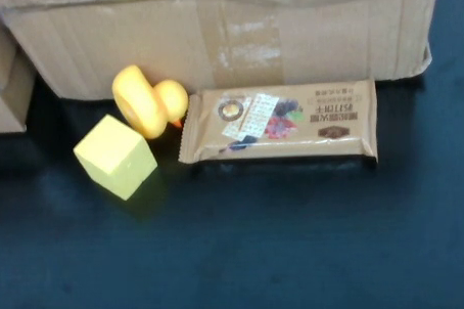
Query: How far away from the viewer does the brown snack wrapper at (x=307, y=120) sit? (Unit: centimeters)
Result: 42.7 centimeters
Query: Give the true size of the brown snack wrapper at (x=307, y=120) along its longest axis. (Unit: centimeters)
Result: 13.3 centimeters
